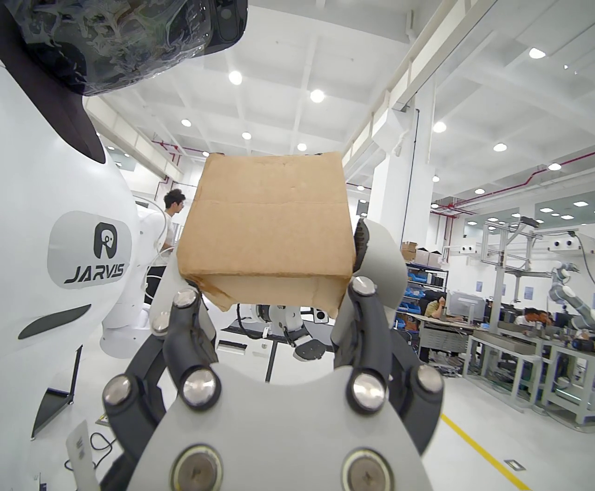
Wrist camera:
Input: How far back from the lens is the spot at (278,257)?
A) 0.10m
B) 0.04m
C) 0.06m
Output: A) 0.10m
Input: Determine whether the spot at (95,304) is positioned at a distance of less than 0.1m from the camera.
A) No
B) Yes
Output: A) No
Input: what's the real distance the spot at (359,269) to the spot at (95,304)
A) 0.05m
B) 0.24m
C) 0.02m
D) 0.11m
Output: B) 0.24m
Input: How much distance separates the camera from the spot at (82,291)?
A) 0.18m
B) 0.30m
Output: A) 0.18m
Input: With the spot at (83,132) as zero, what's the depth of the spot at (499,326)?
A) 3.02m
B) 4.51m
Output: A) 3.02m
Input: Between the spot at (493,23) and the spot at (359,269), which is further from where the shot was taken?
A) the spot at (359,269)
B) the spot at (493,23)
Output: B) the spot at (493,23)
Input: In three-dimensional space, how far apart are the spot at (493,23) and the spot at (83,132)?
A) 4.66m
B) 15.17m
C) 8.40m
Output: A) 4.66m
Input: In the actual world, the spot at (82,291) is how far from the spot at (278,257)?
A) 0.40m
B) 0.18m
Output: B) 0.18m
